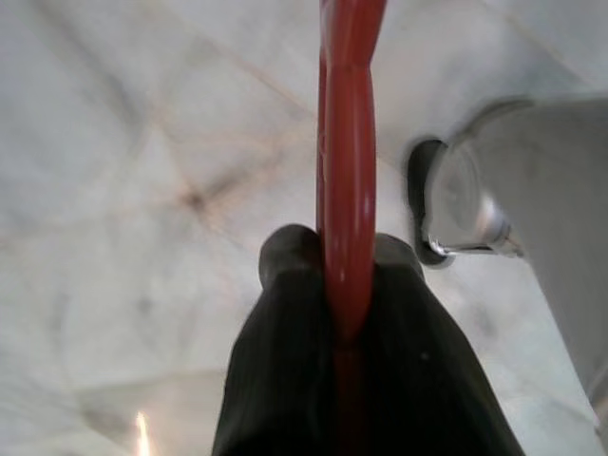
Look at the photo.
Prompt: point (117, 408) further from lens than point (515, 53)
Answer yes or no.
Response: yes

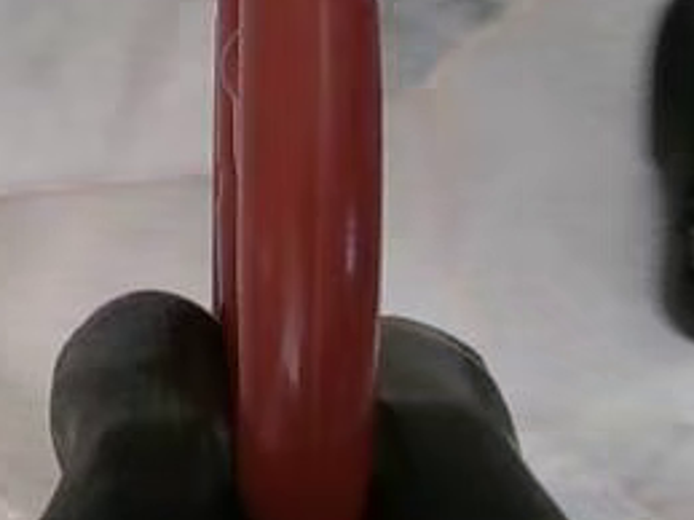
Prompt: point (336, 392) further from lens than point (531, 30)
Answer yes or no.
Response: no

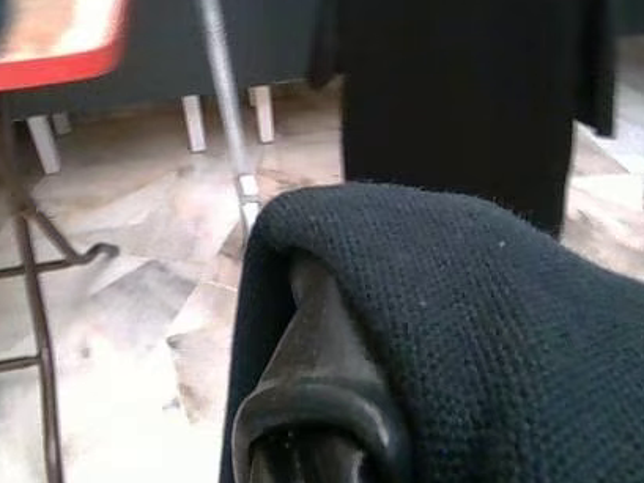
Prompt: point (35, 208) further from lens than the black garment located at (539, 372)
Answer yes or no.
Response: yes

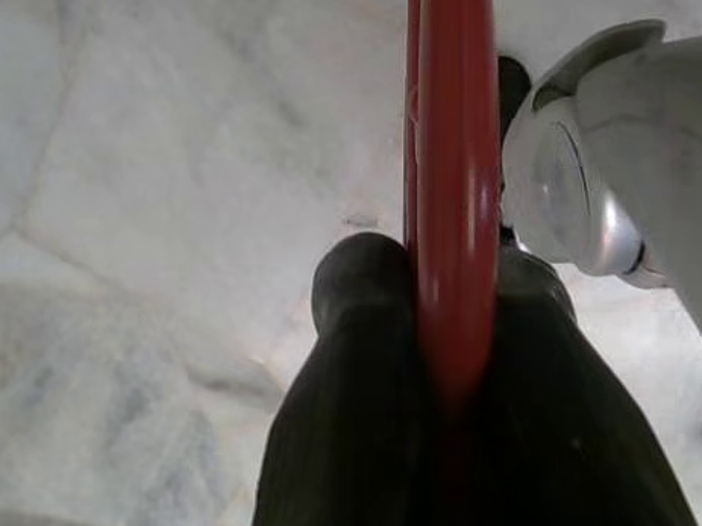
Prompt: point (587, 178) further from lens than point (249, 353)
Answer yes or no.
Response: no

